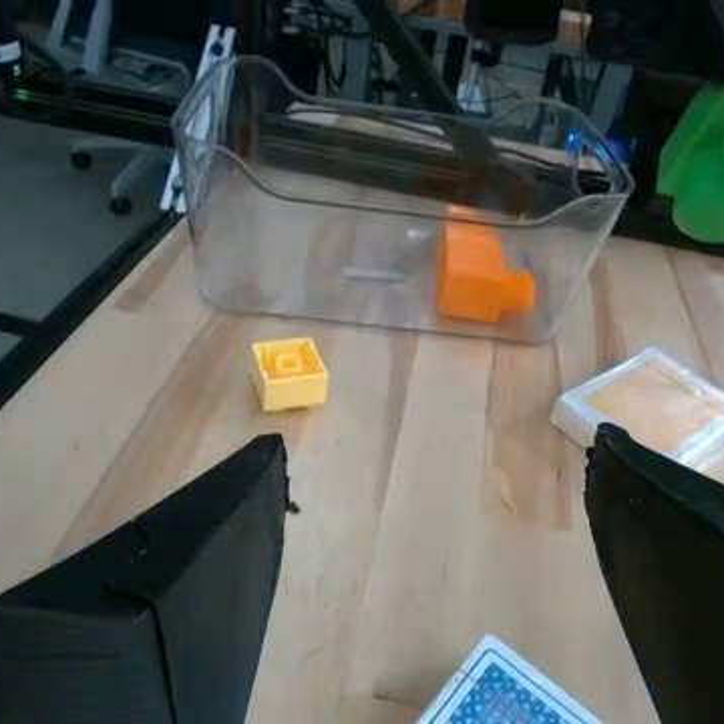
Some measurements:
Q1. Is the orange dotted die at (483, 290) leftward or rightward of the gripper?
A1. My answer: right.

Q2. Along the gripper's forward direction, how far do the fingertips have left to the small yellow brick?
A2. Roughly 0.208m.

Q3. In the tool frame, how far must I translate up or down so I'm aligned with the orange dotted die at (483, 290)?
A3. You'd move 0.043m down.

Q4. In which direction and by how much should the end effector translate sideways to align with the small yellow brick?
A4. Roughly 0.059m left.

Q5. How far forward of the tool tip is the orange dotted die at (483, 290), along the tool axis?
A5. 0.276m along the approach axis.

